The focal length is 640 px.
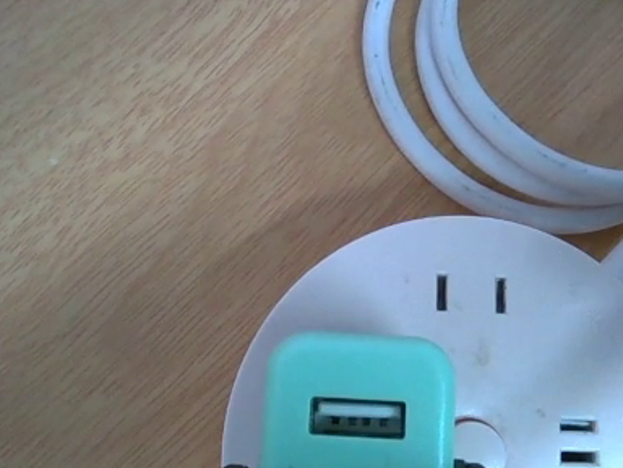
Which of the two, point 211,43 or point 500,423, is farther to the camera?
point 211,43

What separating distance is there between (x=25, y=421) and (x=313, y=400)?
98 mm

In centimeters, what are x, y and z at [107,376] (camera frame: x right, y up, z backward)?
(-4.9, -3.4, -15.3)

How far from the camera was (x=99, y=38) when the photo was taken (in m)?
0.17

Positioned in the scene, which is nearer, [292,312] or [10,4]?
[292,312]

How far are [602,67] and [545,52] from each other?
0.02 meters

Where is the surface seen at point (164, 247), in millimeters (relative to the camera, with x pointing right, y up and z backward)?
(-36, -4, -161)

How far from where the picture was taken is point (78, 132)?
167 millimetres

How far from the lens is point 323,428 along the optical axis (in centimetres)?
8.3

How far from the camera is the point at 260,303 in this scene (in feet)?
0.52

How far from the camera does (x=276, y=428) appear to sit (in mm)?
82

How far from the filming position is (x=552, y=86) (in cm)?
17.6

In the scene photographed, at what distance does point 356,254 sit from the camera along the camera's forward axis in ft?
0.44

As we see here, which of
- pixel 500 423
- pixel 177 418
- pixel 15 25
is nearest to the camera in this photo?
pixel 500 423

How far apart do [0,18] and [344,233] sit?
0.11 m

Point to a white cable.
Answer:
[565,51]

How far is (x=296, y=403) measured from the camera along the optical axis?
82 mm

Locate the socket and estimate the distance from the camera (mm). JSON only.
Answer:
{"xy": [549, 359], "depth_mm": 129}

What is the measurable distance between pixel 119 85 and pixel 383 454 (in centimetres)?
12.7
